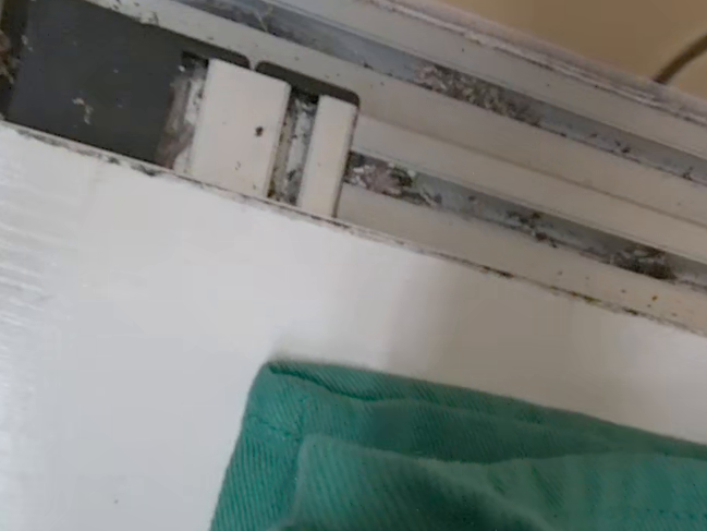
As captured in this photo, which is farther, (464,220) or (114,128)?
(464,220)

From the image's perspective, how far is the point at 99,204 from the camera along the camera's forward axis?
0.544 ft

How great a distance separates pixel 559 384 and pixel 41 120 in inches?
5.65

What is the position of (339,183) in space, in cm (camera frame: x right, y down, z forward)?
(-0.5, -1.9, 19.8)

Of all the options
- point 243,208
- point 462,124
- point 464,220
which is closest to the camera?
point 243,208

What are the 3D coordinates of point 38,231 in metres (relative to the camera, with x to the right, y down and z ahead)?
(-0.071, -0.006, 0.162)

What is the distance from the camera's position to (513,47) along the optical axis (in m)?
0.247

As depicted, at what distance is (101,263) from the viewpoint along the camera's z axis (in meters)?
0.165

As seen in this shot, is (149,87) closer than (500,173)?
Yes

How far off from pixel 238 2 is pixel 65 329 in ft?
0.366

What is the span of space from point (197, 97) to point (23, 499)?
10.1 cm

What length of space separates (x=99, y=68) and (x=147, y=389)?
0.249 ft

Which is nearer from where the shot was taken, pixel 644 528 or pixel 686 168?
pixel 644 528

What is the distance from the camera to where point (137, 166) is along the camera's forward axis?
0.554 feet

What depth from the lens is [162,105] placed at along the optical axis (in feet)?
0.614

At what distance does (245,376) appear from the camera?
0.560 ft

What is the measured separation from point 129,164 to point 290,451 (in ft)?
0.236

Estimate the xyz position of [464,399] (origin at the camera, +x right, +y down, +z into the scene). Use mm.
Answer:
(27, 32, 182)

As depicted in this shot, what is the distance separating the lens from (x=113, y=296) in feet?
0.540

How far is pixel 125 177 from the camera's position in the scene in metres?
0.168

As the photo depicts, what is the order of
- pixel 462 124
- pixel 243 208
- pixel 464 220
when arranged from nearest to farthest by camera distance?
pixel 243 208 < pixel 464 220 < pixel 462 124

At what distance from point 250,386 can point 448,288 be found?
0.179 feet

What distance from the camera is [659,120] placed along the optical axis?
26.0 centimetres
